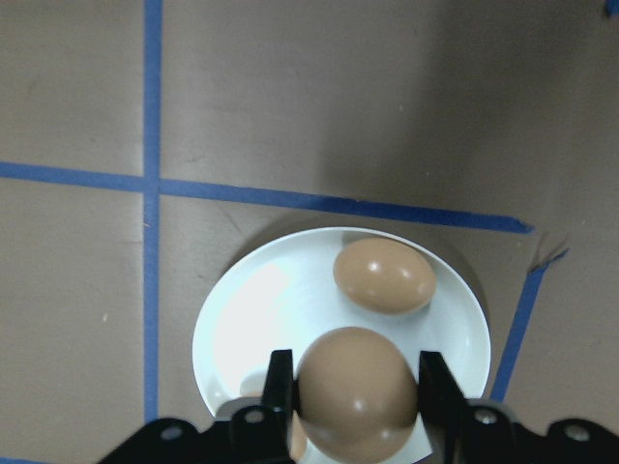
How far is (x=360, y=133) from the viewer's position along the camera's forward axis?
250 mm

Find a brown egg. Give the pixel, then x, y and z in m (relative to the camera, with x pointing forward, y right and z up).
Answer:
[357, 391], at (0.133, 0.013, -0.048)

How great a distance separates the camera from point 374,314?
27.8 cm

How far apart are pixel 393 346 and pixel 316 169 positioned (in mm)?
133

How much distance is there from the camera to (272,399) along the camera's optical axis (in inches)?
4.72

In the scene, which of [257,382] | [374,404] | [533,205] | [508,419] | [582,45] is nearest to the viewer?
[508,419]

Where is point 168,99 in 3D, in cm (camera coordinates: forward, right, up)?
(24.9, -8.0, 7.4)

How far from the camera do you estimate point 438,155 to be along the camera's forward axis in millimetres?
251

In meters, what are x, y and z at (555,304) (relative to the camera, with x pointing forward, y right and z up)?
(0.276, 0.149, -0.045)

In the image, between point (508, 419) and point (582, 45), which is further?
point (582, 45)

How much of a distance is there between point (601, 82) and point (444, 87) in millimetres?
82

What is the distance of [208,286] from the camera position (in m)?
0.283

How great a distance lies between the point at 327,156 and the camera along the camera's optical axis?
0.834ft

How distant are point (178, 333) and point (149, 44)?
0.576 ft

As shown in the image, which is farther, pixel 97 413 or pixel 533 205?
pixel 97 413

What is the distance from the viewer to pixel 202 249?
275 mm

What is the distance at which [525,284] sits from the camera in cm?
27.2

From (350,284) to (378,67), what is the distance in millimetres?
118
